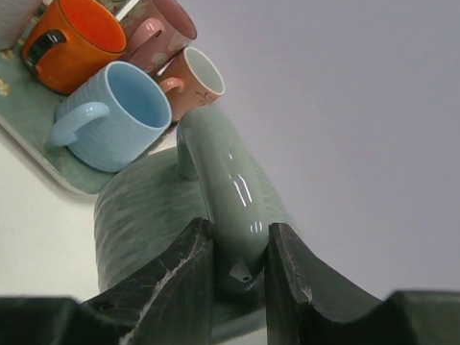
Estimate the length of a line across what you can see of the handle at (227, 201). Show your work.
True span ~ 5.7 cm
Edge pixels: (195, 108), (254, 277)
Span in pixels = sqrt((254 - 195)**2 + (277 - 108)**2) = 179 px
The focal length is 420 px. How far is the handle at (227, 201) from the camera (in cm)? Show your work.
Depth = focal length * true span / span in pixels = 420 * 5.7 / 179 = 13.4 cm
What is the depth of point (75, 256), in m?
0.39
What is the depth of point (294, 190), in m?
0.73
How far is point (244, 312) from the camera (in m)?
0.13
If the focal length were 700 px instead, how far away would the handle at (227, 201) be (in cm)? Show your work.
Depth = focal length * true span / span in pixels = 700 * 5.7 / 179 = 22.3 cm
